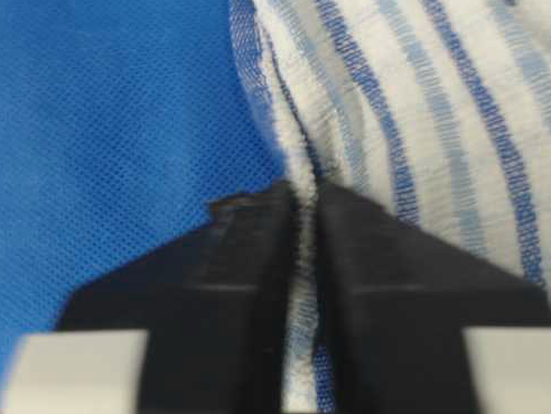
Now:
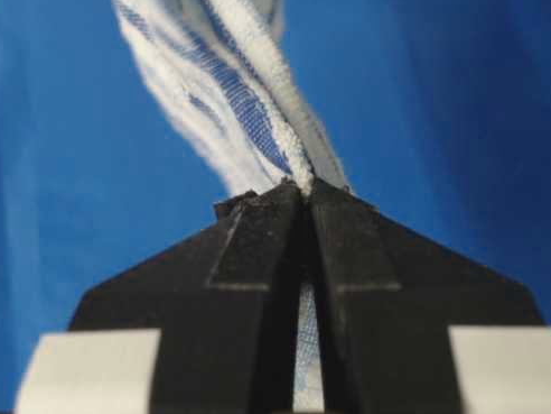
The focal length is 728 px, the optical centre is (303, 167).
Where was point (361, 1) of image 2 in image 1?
out of view
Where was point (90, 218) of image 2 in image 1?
out of view
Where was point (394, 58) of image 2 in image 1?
out of view
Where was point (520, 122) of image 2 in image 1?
out of view
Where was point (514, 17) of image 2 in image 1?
out of view
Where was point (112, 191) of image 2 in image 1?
out of view
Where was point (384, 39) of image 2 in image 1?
out of view
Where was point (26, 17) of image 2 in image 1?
out of view
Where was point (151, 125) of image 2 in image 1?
out of view
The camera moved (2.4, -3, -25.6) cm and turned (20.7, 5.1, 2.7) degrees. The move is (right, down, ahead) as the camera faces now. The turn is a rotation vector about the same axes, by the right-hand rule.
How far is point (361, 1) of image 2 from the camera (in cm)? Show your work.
In image 1: out of view, so can't triangulate
Estimated depth ≈ 49.8 cm
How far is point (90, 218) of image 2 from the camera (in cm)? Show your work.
In image 1: out of view, so can't triangulate
Estimated depth ≈ 42.9 cm
